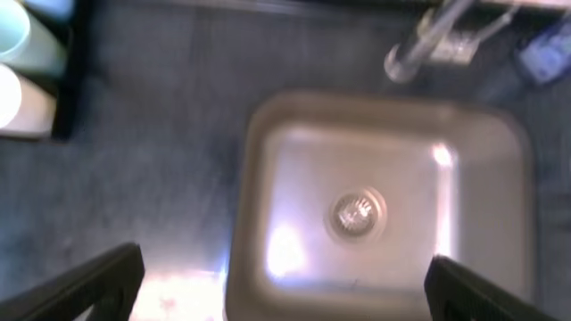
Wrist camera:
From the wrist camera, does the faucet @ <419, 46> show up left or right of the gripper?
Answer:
right
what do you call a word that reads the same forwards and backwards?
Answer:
it's called a palindrome.
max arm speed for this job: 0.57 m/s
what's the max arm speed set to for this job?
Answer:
the max arm speed is set to 0.57 m/s.
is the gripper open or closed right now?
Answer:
it's open, with a wide gap between the two fingers.
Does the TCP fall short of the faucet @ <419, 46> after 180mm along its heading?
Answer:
yes
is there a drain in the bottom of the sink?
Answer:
yes, there's a round drain in the bottom of the sink.
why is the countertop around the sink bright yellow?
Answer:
it isn't yellow, the countertop is dark grey.
